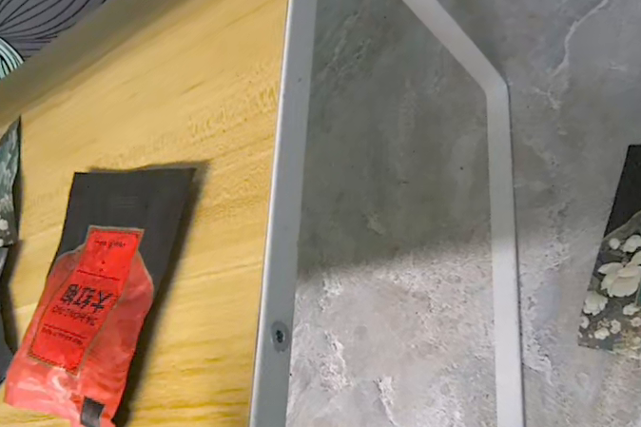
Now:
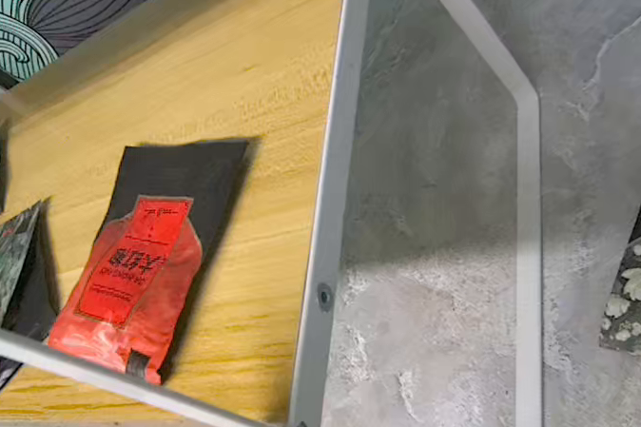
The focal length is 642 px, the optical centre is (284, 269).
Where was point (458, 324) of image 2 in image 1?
[436, 326]
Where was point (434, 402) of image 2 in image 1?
[414, 408]
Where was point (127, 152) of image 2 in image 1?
[77, 179]
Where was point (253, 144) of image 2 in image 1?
[202, 169]
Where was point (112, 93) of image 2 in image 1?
[62, 113]
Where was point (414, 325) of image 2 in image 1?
[391, 329]
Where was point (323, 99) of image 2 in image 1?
[270, 120]
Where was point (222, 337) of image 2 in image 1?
[176, 381]
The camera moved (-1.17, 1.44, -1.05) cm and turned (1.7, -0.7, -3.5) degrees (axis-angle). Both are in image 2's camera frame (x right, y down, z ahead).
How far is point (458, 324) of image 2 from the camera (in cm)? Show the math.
In image 1: (436, 326)
Lens distortion: small
Corrected for the turn = (436, 326) rotated by (-1.7, 0.7, 3.5) degrees = (440, 355)
Disparity in y = 355 - 324 = 31 px
Pixels from centre = 355 - 269 = 86 px
Depth = (focal length × move down - pixels from centre × move ahead) / disparity = (642 × 1.44 - 86 × (-1.05)) / 31 = (924.48 - (-90.3)) / 31 = 1014.78 / 31 = 32.7 cm
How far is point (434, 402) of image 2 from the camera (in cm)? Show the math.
In image 1: (414, 408)
Lens distortion: small, but non-square pixels can throw off triangulation
Estimated depth ≈ 31.9 cm
